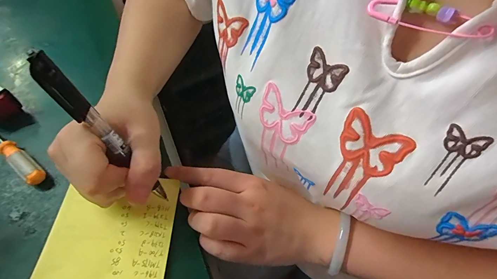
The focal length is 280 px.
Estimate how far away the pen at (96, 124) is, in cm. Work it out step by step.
Opposite edges: (30, 53), (165, 199)
Physical span across the line of sight ≈ 14.4 cm
Apparent span = √((165 - 30)² + (199 - 53)²) = 199 px
Depth = focal length · physical span / apparent span = 280 · 14.4 / 199 = 20.3 cm
